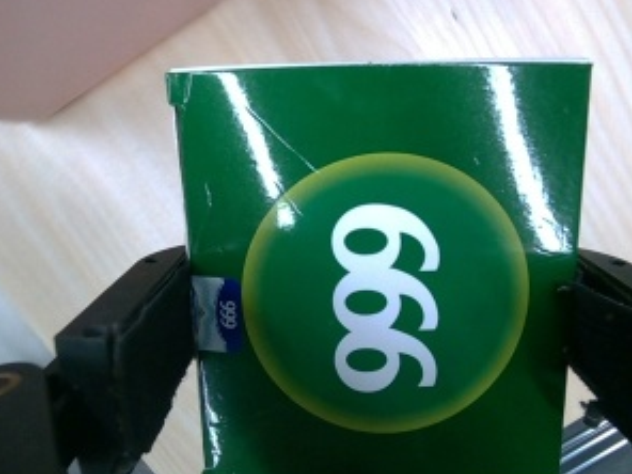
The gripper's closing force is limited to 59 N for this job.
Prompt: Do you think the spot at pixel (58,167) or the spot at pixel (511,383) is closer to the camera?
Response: the spot at pixel (511,383)

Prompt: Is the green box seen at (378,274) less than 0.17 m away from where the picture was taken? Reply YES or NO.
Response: YES

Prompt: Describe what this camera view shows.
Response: A shiny green box with a round emblem and white numerals sits between two black gripper jaws. Behind it is a pale wood-grain surface, with part of a pinkish object in the top left corner. Bright streaks of light reflect off the front of the box.

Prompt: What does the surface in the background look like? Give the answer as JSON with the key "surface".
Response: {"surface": "light wood grain"}

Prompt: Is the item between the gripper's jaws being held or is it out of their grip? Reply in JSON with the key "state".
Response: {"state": "held"}

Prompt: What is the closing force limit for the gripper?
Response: The closing force limit is 59 N.

